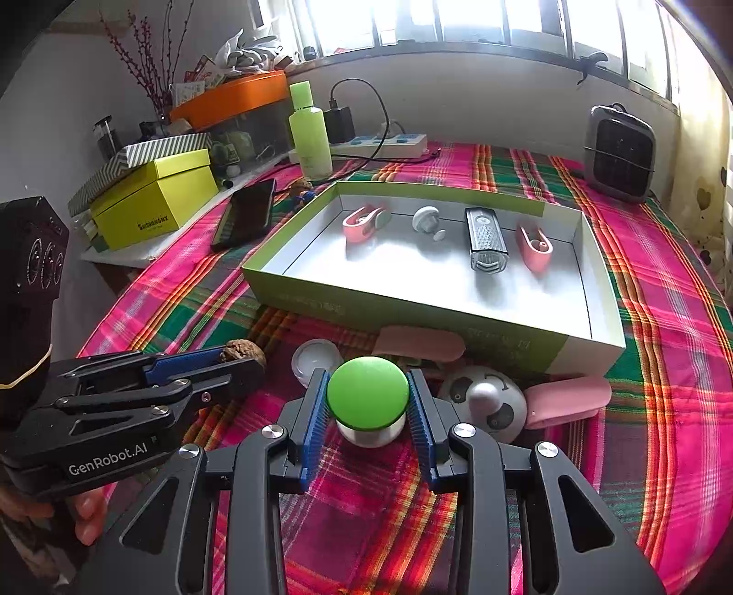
**Question:** Which sits further from the lens, the point at (x=308, y=485) or the point at (x=203, y=141)? Answer in a sentence.
**Answer:** The point at (x=203, y=141) is further.

**Question:** From the camera's point of view, which is nearer: the point at (x=380, y=522) or the point at (x=310, y=451)? Answer in a sentence.
**Answer:** The point at (x=310, y=451) is closest.

**Question:** The point at (x=380, y=107) from the point at (x=380, y=522), distance? Tell me briefly.
**Answer:** Somewhere around 0.679 m.

**Question:** Distance from the point at (x=580, y=202) to the point at (x=203, y=141)? Tell me briefly.
**Answer:** Looks like 0.636 m.

**Question:** What distance is there between the point at (x=308, y=485) and the point at (x=310, y=451)? Tell me briefly.
**Answer:** Best guess: 0.011 m.

